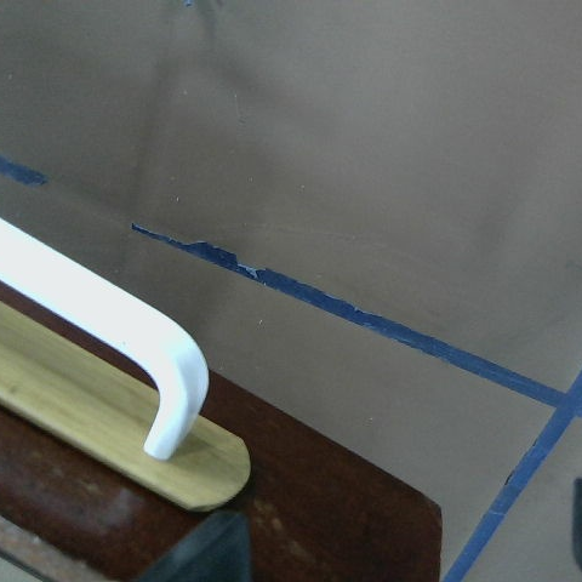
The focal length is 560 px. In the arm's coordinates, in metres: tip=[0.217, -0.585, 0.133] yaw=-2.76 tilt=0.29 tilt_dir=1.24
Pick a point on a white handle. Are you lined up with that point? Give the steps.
White handle: pixel (4, 251)
Going straight down, the gripper lands at: (429, 319)
Offset right in the picture ≈ -0.095 m
Offset up in the picture ≈ 0.073 m
Picture right, in the arm's axes = (cos(yaw), sin(yaw)) = (cos(-2.76), sin(-2.76)) = (-0.928, -0.372)
Picture up, in the arm's axes = (-sin(yaw), cos(yaw)) = (0.372, -0.928)
Move = offset right × picture right + offset up × picture up = -0.095 × (-0.928, -0.372) + 0.073 × (0.372, -0.928) = (0.115, -0.032) m
Goal = tip + move = (0.217, -0.585) + (0.115, -0.032) = (0.332, -0.617) m
Distance to move = √(0.115² + (-0.032)²) = 0.119 m
Lined up (within 0.02 m)? 0.119 ≥ 0.02, so no
